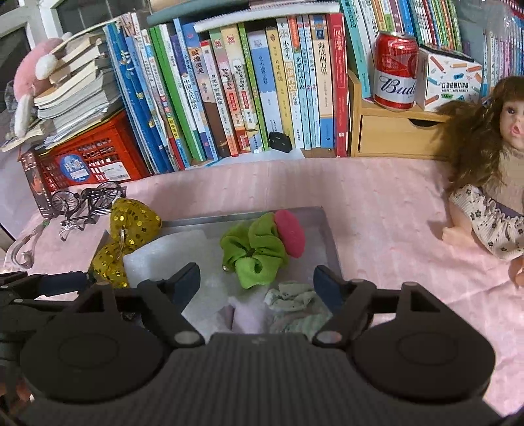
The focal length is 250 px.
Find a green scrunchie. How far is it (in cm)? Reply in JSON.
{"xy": [253, 250], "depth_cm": 22.1}
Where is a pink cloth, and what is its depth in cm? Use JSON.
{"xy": [384, 207], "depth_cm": 29.4}
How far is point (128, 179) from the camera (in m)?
0.431
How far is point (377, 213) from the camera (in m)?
0.291
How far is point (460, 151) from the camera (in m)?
0.252
